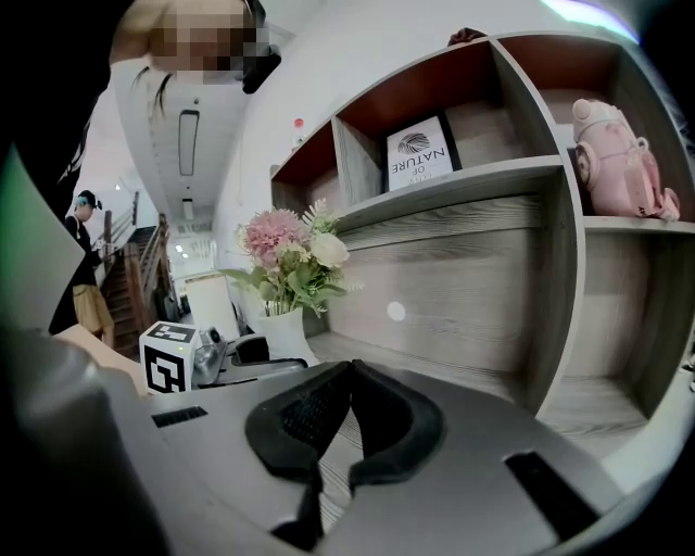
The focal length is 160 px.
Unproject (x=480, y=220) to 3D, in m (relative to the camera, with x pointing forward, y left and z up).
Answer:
(0.224, -0.222, 0.094)

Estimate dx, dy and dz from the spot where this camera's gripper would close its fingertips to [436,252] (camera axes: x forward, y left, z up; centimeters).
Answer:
(18.8, -17.7, 10.0)

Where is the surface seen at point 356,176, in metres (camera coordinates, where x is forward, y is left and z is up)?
(0.289, -0.016, 0.195)

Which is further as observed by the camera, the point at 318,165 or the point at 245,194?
the point at 245,194

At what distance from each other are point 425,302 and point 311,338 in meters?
0.425

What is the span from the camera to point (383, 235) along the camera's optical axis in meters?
0.361

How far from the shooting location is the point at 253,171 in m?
0.935

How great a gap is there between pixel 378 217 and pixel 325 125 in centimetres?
23.0

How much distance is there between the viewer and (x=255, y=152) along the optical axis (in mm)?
889

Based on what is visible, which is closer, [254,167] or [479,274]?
[479,274]

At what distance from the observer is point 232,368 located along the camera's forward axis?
0.153m

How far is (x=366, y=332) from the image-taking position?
1.522 feet

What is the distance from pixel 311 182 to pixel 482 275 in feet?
1.849

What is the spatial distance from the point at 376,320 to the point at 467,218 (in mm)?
319

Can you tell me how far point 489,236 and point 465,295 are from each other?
4.52 inches

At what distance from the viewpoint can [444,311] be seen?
0.298 metres

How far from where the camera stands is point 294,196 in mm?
522

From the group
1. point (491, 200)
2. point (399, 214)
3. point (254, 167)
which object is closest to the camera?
point (491, 200)

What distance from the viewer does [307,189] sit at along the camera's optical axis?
542 millimetres

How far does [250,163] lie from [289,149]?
2.254 ft

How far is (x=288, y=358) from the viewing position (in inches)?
6.85

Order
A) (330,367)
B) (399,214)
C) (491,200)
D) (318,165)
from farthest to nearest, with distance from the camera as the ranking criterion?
(318,165)
(399,214)
(491,200)
(330,367)

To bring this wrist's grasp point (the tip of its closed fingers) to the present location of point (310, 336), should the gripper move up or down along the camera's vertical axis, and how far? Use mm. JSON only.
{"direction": "down", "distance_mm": 168}

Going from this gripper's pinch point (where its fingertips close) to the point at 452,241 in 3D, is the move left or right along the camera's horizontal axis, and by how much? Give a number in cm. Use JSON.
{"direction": "right", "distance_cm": 19.7}

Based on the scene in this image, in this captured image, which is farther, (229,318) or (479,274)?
(229,318)

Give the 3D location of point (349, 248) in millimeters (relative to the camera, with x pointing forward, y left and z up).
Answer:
(441, -2, 78)

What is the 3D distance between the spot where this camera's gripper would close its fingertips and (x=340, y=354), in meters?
0.380
